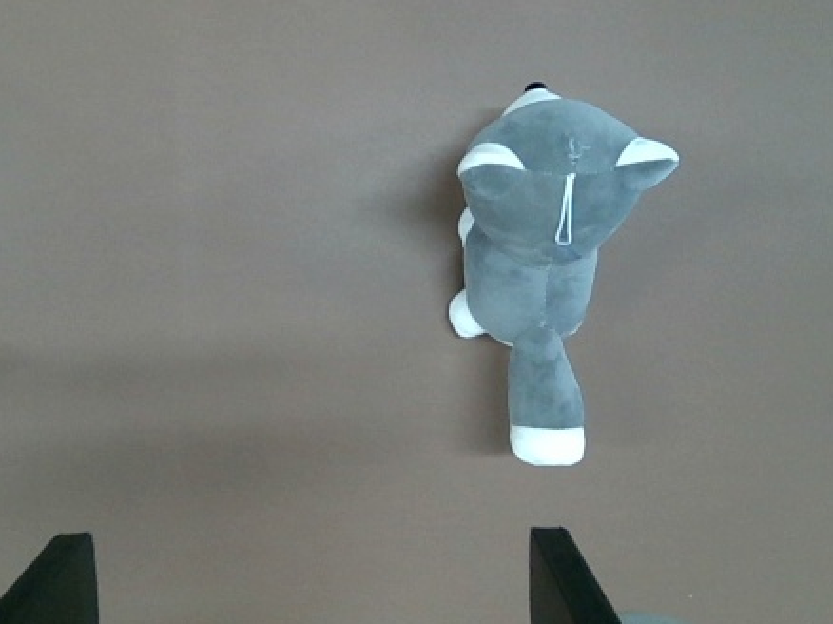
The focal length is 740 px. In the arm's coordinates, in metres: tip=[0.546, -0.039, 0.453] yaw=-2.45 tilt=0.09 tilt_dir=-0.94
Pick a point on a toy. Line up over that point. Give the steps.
Toy: at (554, 174)
Spot straight below the gripper: (341, 329)
Error right in the image ≈ 0.137 m
Error up in the image ≈ 0.112 m
Image right, in the arm's axes = (cos(yaw), sin(yaw)) = (cos(-2.45), sin(-2.45)) = (-0.770, -0.638)
Image up, in the arm's axes = (-sin(yaw), cos(yaw)) = (0.638, -0.770)
Move = error right × image right + error up × image up = 0.137 × (-0.770, -0.638) + 0.112 × (0.638, -0.770) = (-0.034, -0.174) m
Target = tip + move = (0.546, -0.039) + (-0.034, -0.174) = (0.512, -0.213) m
Distance to move = √((-0.034)² + (-0.174)²) = 0.177 m
Lined up before moving (within 0.02 m)? 0.177 ≥ 0.02, so no
